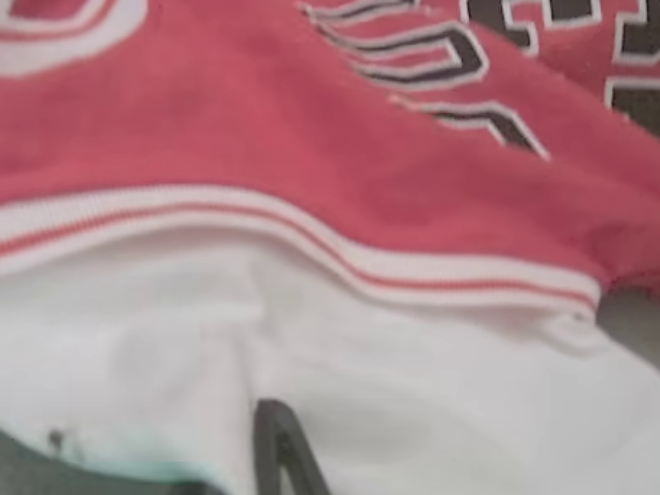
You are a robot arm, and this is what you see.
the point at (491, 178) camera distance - 18.4 cm.
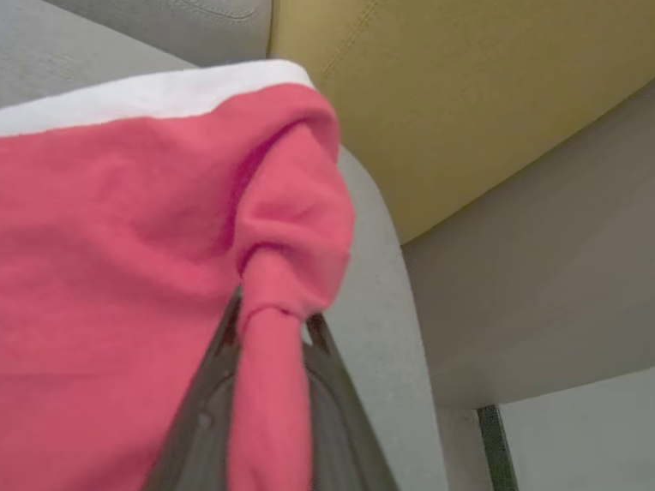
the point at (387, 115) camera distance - 43.6 cm.
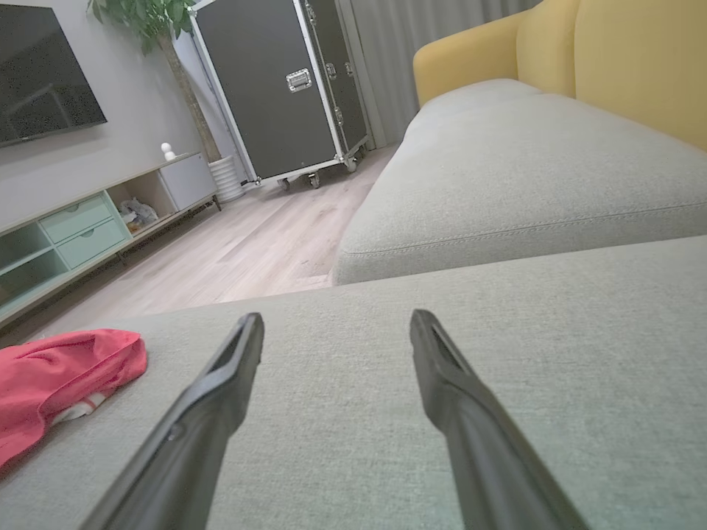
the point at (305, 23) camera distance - 226.4 cm.
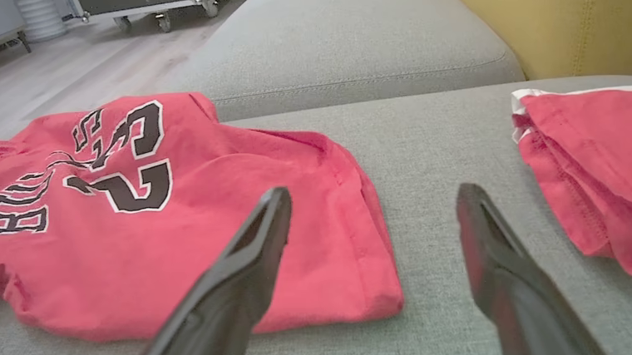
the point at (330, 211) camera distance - 24.1 cm.
